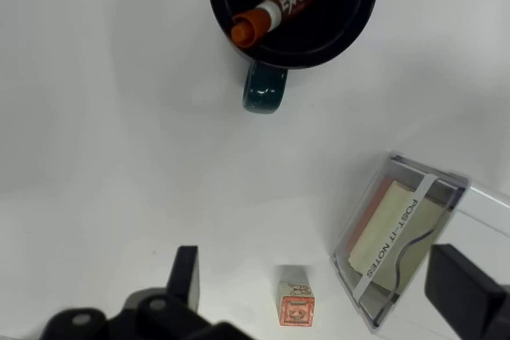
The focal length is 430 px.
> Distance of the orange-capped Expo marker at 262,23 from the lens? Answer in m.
The camera is 0.255 m from the orange-capped Expo marker at 262,23.
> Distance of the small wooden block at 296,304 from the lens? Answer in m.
The camera is 0.391 m from the small wooden block at 296,304.
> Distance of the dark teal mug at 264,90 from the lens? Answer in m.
The camera is 0.290 m from the dark teal mug at 264,90.
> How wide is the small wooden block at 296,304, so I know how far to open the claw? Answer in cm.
Looks like 3.3 cm.
